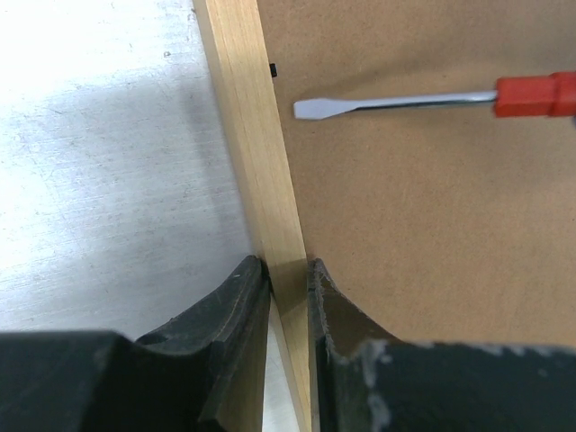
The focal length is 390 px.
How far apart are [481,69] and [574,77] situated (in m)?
0.071

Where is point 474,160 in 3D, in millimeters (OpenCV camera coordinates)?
(88, -26, 181)

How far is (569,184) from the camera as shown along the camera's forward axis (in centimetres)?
21.6

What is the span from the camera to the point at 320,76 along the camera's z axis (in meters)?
0.140

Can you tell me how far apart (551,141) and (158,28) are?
0.643ft

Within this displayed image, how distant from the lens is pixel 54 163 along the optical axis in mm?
118

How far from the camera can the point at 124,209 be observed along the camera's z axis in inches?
5.08

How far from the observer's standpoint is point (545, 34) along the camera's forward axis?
0.176m

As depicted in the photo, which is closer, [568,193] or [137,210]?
[137,210]

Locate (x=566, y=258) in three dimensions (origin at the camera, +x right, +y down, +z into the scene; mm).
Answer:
(174, 27, 235)

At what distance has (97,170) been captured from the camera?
0.404 ft

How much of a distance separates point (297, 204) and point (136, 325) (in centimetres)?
7.3

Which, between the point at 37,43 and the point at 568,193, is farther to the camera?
the point at 568,193

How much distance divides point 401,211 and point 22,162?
0.141 metres

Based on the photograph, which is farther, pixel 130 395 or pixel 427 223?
pixel 427 223

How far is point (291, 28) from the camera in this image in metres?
0.132

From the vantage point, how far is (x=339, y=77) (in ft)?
0.469

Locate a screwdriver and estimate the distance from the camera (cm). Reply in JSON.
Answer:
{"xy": [425, 100], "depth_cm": 14.1}

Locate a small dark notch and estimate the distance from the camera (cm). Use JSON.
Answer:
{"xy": [272, 69], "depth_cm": 13.2}
